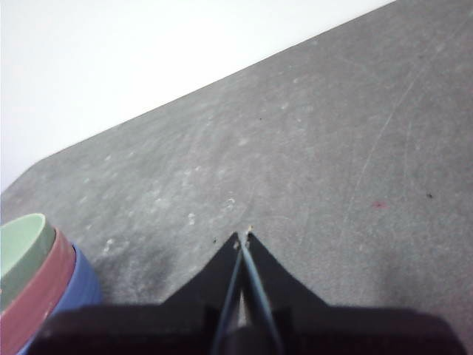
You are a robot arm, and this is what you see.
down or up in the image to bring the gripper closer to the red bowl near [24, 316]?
down
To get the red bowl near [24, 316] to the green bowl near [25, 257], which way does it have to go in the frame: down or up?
up
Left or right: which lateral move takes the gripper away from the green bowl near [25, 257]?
right
